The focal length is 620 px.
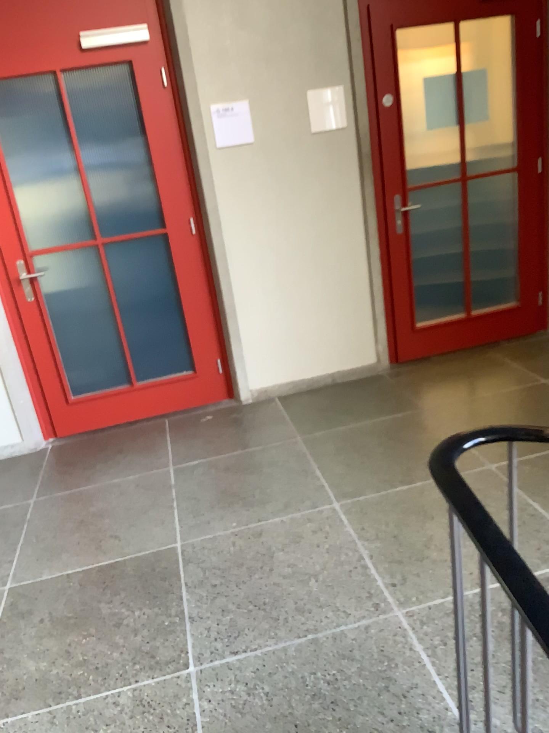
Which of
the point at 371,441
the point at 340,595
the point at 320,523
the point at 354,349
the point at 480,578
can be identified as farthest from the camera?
the point at 354,349

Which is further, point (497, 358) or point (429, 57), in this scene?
point (497, 358)

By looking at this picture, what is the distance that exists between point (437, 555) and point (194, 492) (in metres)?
1.18

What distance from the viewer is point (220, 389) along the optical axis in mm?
3881

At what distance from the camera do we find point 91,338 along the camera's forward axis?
3.60 meters

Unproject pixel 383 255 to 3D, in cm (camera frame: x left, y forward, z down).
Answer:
(-66, 378, -67)

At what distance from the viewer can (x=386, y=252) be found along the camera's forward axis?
12.4ft

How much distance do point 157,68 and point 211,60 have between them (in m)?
0.29

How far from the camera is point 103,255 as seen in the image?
3.48m

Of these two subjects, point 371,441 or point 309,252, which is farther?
point 309,252

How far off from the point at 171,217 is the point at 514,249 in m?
2.20

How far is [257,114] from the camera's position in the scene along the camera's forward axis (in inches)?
132

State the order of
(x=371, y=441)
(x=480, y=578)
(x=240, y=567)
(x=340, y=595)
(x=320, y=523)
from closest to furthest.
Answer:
(x=480, y=578)
(x=340, y=595)
(x=240, y=567)
(x=320, y=523)
(x=371, y=441)

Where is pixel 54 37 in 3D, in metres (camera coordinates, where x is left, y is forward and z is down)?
(1.12, 3.11, -1.65)

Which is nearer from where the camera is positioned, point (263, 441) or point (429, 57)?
point (263, 441)

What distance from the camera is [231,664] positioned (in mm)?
1924

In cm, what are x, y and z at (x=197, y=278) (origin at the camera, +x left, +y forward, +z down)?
(46, 365, -51)

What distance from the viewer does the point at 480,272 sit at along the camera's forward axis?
4.02 m

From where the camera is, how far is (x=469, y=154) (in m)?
3.76

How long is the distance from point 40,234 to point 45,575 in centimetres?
184

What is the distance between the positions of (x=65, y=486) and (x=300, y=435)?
1.24m

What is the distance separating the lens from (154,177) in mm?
3416

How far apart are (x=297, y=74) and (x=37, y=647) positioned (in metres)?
2.98
